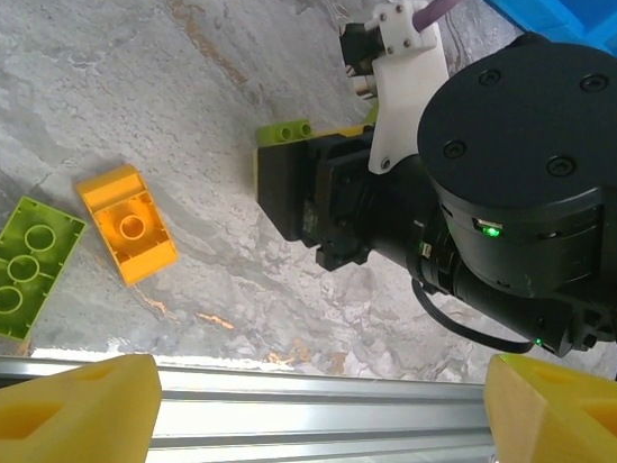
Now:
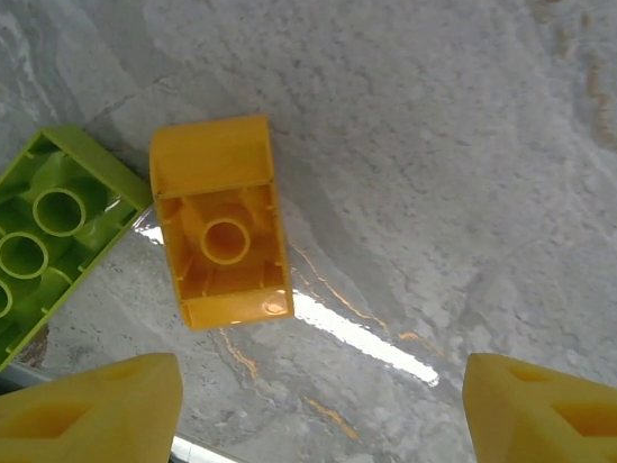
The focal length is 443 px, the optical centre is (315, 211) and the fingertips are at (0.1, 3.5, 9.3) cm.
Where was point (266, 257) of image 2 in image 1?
[156, 228]
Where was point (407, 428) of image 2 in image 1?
[256, 311]
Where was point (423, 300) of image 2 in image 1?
[238, 237]
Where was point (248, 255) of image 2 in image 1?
[147, 230]
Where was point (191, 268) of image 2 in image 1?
[119, 246]
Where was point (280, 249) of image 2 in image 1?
[162, 222]
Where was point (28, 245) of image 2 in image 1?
[26, 262]
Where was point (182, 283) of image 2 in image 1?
[117, 255]
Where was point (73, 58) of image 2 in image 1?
[10, 162]
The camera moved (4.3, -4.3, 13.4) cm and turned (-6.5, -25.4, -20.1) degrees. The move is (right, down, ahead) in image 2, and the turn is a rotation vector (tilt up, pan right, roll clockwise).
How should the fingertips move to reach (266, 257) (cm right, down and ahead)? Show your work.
Match in image 1: (156, 228)
Lens distortion: small
With the camera's turn undone = (156, 228) rotated by (6.5, 25.4, 20.1) degrees = (367, 159)
Parallax in x = 367 - 266 = 101 px
Pixels from centre = 367 - 315 = 52 px
Depth = (focal length * move right - pixels from centre * move ahead) / parallax = (443 * 4.3 - 52 * 13.4) / 101 = (1904.9 - 696.8) / 101 = 1208.1 / 101 = 12.0 cm
Right of the camera = (x - centre x) * depth / focal length = (266 - 315) * 12.0 / 443 = -1.3 cm
Down from the camera = (y - centre y) * depth / focal length = (257 - 211) * 12.0 / 443 = 1.2 cm
From the fingertips = (right, down, depth) - fingertips = (-1.3, 1.2, 12.0) - (0.1, 3.5, 9.3) = (-1.4, -2.3, 2.7) cm
Between the fingers? no
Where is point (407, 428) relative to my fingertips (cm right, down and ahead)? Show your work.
Match in image 1: (256, 311)
Lens distortion: small
With the camera's turn undone = (256, 311) rotated by (6.5, 25.4, 20.1) degrees = (430, 270)
Parallax in y = 270 - 428 = -158 px
Pixels from centre = 270 - 211 = 59 px
Depth = (focal length * move down - pixels from centre * move ahead) / parallax = (443 * (-4.3) - 59 * 13.4) / (-158) = (-1904.9 - 790.6) / (-158) = -2695.5 / (-158) = 17.1 cm
Right of the camera = (x - centre x) * depth / focal length = (407 - 315) * 17.1 / 443 = 3.6 cm
Down from the camera = (y - centre y) * depth / focal length = (428 - 211) * 17.1 / 443 = 8.4 cm
From the fingertips = (right, down, depth) - fingertips = (3.6, 8.4, 17.1) - (0.1, 3.5, 9.3) = (3.5, 4.9, 7.8) cm
Between the fingers? no
